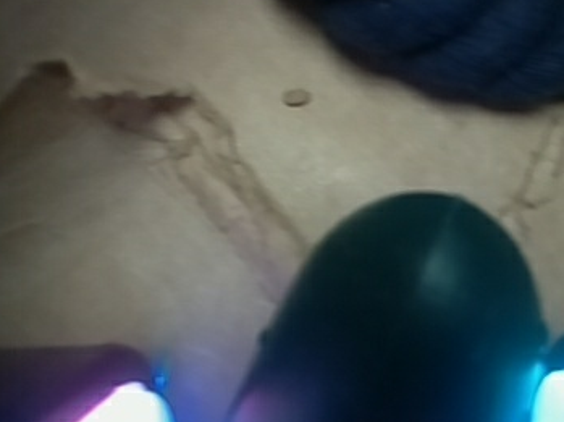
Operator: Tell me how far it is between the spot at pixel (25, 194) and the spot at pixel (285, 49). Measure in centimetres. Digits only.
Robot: 3.7
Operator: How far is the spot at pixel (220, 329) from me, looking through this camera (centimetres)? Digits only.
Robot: 6.4
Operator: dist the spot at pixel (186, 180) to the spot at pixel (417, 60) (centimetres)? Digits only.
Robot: 3.2
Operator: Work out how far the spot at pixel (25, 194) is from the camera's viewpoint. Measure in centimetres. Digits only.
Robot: 6.4
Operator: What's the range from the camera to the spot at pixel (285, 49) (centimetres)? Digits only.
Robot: 7.1
